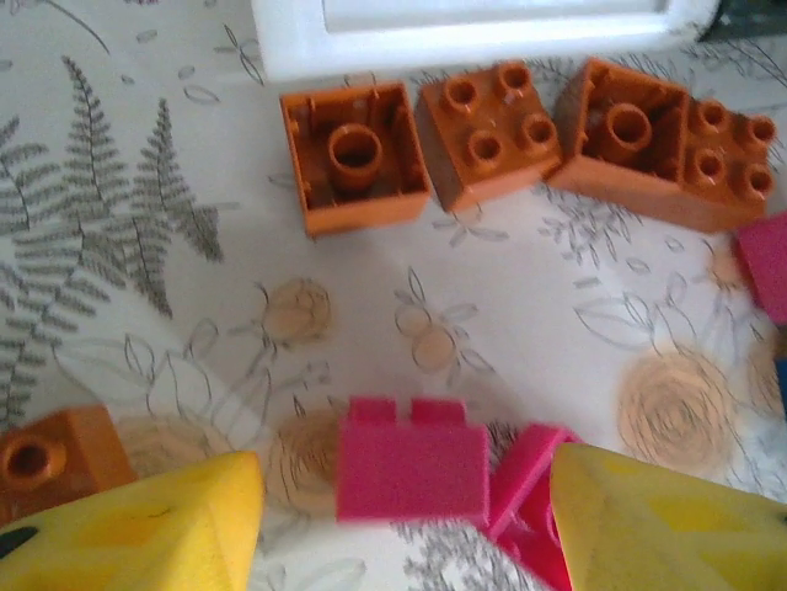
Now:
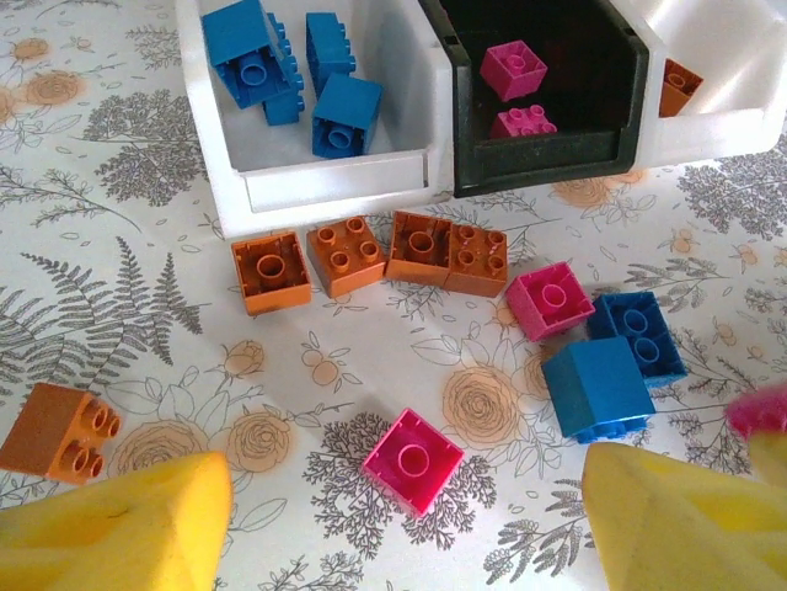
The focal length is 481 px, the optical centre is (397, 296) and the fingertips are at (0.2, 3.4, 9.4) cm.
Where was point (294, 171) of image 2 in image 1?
out of view
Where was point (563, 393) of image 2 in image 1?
out of view
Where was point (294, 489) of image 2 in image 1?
[377, 545]
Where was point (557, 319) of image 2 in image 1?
out of view
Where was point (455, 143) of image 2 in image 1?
out of view
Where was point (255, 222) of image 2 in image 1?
[331, 52]
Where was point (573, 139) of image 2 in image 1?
out of view
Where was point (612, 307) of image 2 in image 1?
out of view
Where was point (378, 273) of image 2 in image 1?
[535, 176]
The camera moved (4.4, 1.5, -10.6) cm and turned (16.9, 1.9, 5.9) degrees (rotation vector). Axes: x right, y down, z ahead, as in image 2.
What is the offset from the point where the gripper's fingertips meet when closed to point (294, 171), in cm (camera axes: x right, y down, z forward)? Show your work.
Match in image 1: out of view, so can't triangulate
Depth ≈ 22.9 cm
Right of the camera = (x - centre x) × depth / focal length = (294 - 397) × 22.9 / 481 = -4.9 cm
Down from the camera = (y - centre y) × depth / focal length = (171 - 296) × 22.9 / 481 = -6.0 cm
Offset = (right, down, depth) - fingertips = (-4.9, -6.0, 22.9) - (0.2, 3.4, 9.4) = (-5.1, -9.4, 13.5) cm
Is that point where the fingertips would close? no
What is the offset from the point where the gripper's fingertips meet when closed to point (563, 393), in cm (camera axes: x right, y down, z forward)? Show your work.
Match in image 1: out of view, so can't triangulate
Depth ≈ 23.1 cm
Right of the camera = (x - centre x) × depth / focal length = (563 - 397) × 23.1 / 481 = 8.0 cm
Down from the camera = (y - centre y) × depth / focal length = (393 - 296) × 23.1 / 481 = 4.7 cm
Offset = (right, down, depth) - fingertips = (8.0, 4.7, 23.1) - (0.2, 3.4, 9.4) = (7.8, 1.3, 13.7) cm
Is that point where the fingertips would close? no
